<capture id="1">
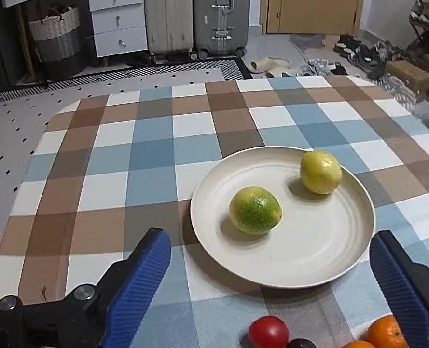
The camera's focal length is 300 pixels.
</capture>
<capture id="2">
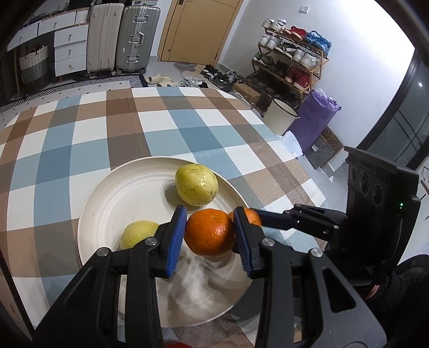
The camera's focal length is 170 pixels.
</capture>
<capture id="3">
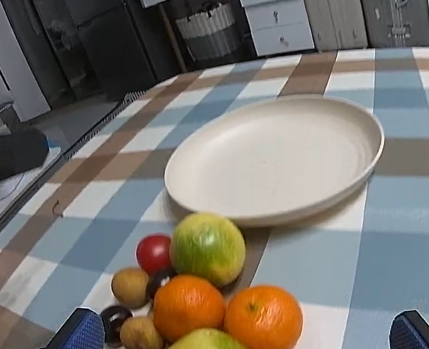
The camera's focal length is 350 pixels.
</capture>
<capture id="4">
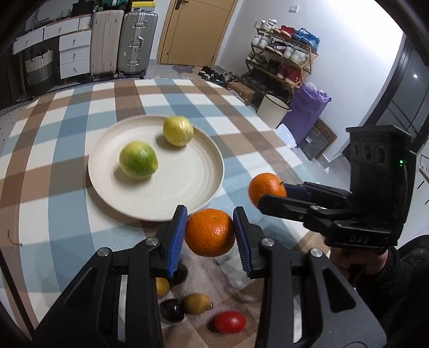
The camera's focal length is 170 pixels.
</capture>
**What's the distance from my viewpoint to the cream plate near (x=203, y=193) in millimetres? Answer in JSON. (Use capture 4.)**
{"estimate_mm": 225}

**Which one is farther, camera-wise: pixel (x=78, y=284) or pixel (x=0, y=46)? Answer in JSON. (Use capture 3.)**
{"estimate": "pixel (x=0, y=46)"}

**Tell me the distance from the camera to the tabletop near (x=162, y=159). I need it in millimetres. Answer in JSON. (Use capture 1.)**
{"estimate_mm": 412}

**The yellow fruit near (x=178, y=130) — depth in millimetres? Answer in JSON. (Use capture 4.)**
{"estimate_mm": 244}

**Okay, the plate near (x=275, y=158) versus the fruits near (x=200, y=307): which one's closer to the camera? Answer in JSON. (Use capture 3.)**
{"estimate": "fruits"}

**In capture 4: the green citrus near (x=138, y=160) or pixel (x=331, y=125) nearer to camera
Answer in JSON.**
{"estimate": "green citrus near (x=138, y=160)"}

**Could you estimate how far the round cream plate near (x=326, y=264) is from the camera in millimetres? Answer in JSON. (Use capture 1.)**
{"estimate_mm": 271}

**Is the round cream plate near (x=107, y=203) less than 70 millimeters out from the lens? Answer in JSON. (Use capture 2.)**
{"estimate": false}

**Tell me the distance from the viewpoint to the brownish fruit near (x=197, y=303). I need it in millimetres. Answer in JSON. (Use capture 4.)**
{"estimate_mm": 115}

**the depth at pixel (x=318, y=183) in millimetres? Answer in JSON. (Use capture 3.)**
{"estimate_mm": 277}

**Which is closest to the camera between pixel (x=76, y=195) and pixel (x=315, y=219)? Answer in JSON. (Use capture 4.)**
{"estimate": "pixel (x=315, y=219)"}

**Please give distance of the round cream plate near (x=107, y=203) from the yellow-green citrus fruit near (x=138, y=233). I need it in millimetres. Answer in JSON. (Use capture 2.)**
{"estimate_mm": 71}

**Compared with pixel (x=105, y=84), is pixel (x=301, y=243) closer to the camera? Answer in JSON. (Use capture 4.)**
{"estimate": true}

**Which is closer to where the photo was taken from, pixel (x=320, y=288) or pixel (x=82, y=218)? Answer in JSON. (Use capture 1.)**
{"estimate": "pixel (x=320, y=288)"}

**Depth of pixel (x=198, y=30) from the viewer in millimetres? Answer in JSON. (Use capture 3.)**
{"estimate_mm": 1999}

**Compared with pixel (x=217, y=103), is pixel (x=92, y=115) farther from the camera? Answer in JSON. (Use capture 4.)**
{"estimate": false}

